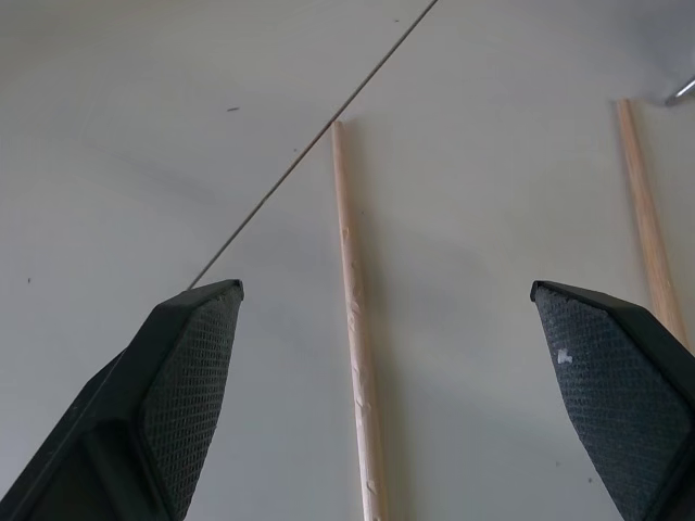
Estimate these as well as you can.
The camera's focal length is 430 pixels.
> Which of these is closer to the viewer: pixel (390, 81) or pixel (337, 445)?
Pixel (337, 445) is the nearer one.
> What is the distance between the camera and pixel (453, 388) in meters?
It's about 0.13 metres away.
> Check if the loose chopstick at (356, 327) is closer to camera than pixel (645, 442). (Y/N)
N
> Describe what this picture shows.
Two dark gripper fingers with textured inner pads are open above a pale surface, with one thin wooden stick between them, another at the right and a bit of shiny metal at the right edge.
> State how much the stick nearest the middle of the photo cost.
I can't tell what the stick cost from the photo.
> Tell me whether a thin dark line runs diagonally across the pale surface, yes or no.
Yes, a thin dark line crosses the surface diagonally.
